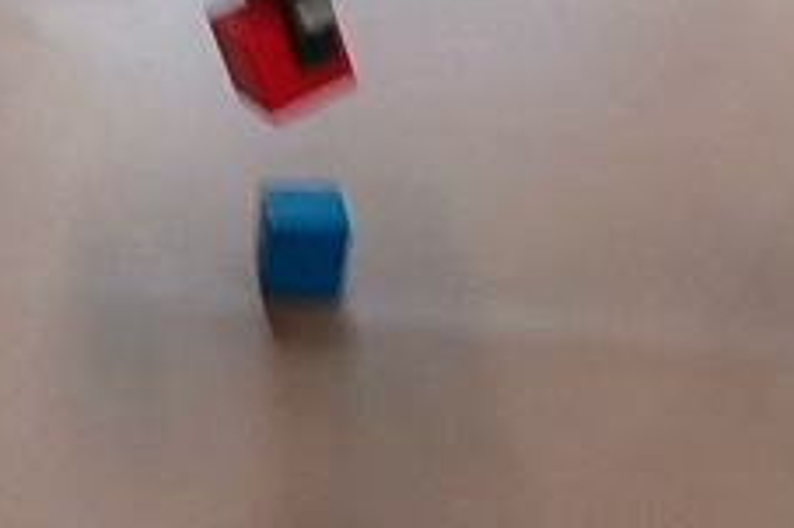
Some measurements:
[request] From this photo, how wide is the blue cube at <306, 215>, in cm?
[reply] 5.2 centimetres
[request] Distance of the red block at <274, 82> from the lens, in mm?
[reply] 629 millimetres
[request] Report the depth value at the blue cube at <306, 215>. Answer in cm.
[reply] 80.2 centimetres
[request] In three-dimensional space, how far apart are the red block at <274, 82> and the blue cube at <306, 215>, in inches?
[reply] 7.1 inches
